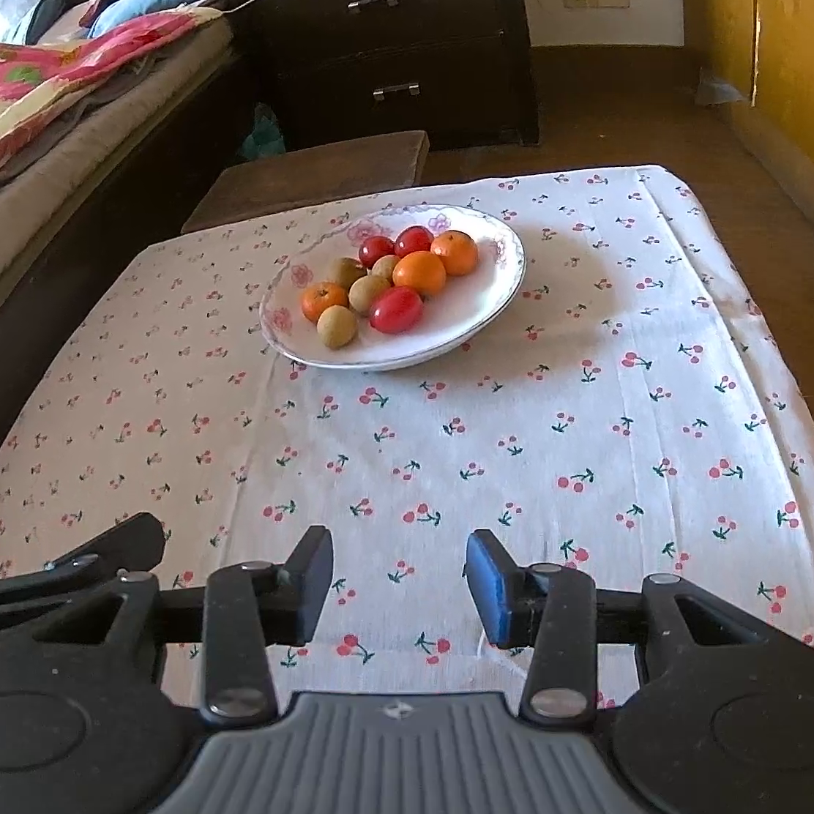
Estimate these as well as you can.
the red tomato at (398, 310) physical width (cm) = 3.5
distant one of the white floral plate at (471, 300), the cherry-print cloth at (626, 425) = white floral plate
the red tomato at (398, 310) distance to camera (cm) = 34.7
